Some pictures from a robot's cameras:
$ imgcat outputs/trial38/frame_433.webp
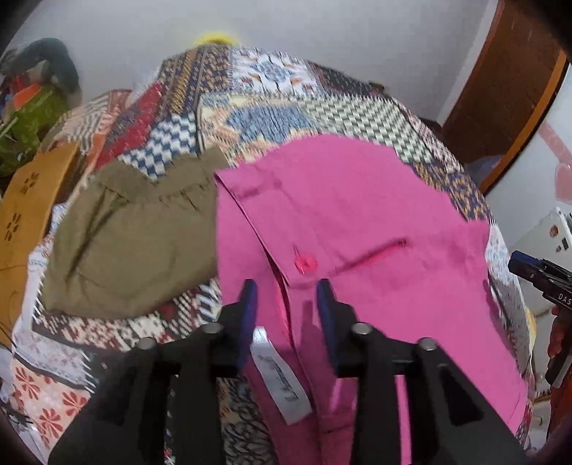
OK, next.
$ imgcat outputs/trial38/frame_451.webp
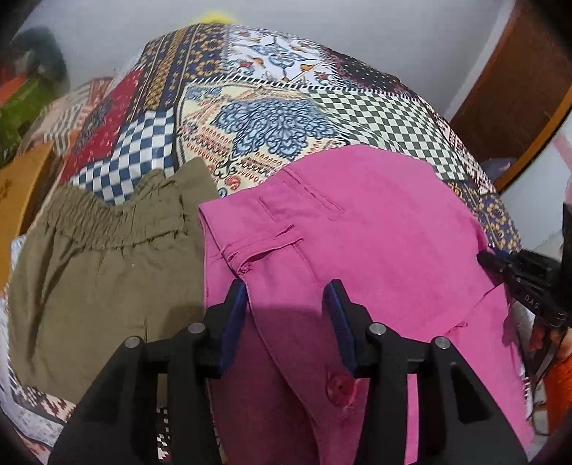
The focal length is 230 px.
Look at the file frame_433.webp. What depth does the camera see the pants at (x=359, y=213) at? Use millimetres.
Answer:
192
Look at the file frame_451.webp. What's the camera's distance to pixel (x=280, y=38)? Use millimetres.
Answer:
353
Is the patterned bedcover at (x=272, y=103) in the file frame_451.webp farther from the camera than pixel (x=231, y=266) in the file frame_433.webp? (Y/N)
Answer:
Y
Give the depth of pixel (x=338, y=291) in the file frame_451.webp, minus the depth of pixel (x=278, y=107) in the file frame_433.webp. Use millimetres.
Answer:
-197
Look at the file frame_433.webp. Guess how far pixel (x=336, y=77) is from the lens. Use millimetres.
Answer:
452
